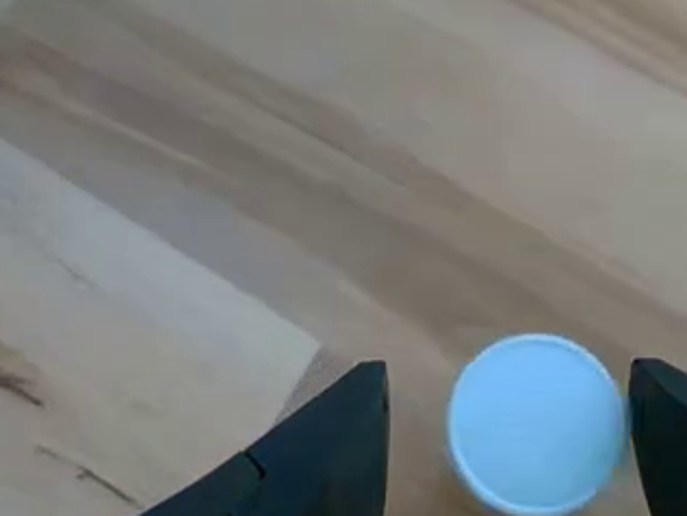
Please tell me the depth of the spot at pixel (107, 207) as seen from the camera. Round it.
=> 20 cm
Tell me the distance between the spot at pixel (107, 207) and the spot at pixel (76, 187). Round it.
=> 1 cm
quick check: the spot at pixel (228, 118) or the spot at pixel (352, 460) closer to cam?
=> The spot at pixel (352, 460)
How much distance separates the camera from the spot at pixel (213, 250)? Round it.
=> 19 cm
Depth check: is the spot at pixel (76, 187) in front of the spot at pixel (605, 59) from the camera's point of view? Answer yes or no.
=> No
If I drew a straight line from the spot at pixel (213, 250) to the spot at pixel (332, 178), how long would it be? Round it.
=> 4 cm
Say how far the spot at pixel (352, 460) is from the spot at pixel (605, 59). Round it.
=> 14 cm
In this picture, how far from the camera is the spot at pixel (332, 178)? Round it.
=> 19 cm
